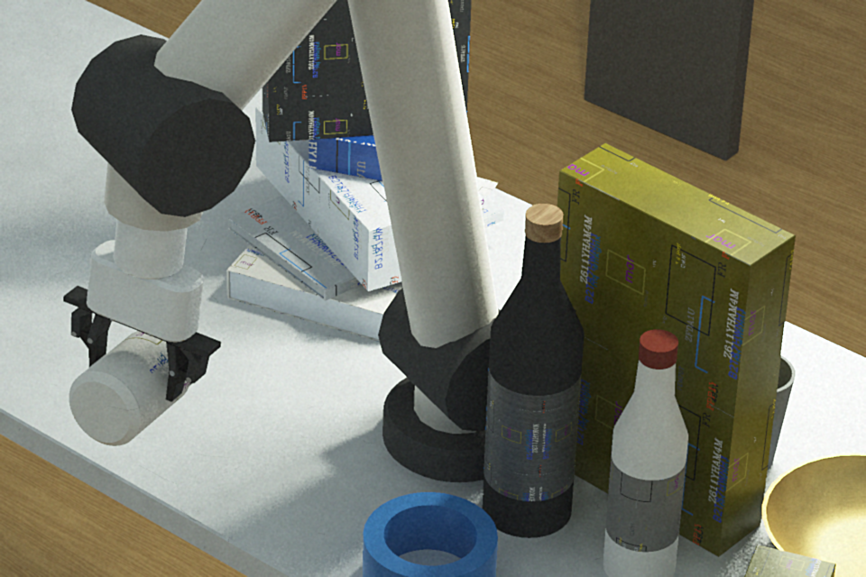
**Which is farther out, the point at (723, 103) or the bottle at (533, 391)? Answer in JSON.**
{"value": "point at (723, 103)"}

**What is the distance between the camera and the jar at (123, 390) (m)? Answer in JSON.**
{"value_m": 2.20}

**Measure how far the jar at (123, 390) and the bottle at (533, 391) are from each other. Answer in m. Answer in JSON.**
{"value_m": 0.34}

